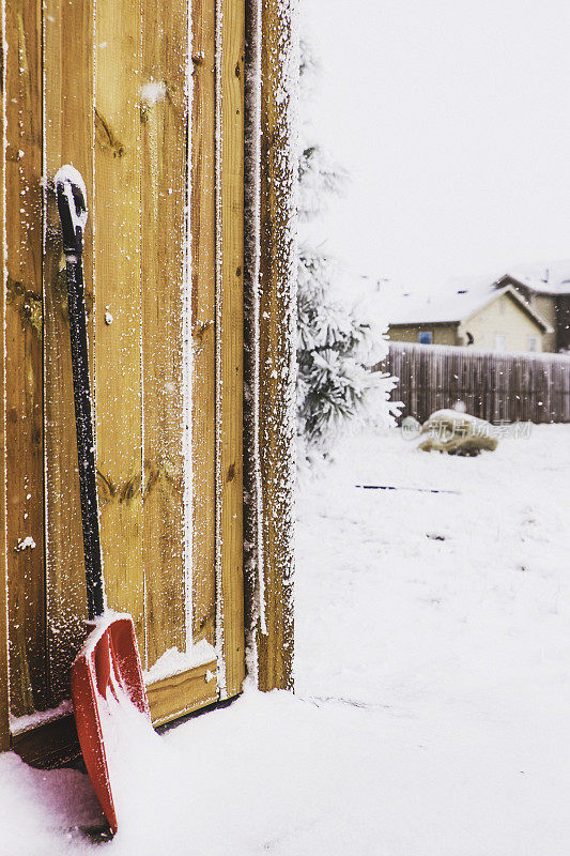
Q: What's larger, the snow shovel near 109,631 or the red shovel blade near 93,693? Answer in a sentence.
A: Of the two objects, the snow shovel near 109,631 and the red shovel blade near 93,693, the larger is the snow shovel.
